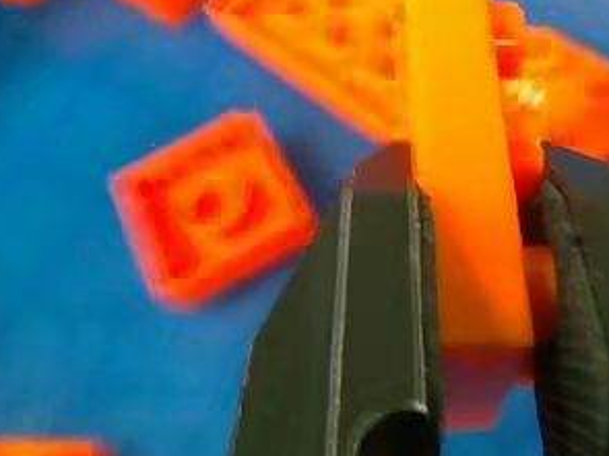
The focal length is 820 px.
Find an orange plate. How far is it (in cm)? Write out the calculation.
Position in the image: (213, 207)
Edge pixels: (136, 251), (287, 170)
Size in the image = √((287 − 136)² + (251 − 170)²) = 171 px
Physical size ≈ 3.4 cm
Distance from the camera = focal length × physical size ÷ size in the image = 820 × 3.4 ÷ 171 = 16.3 cm
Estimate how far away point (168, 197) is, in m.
0.173
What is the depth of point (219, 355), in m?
0.161
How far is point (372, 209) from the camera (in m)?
0.077
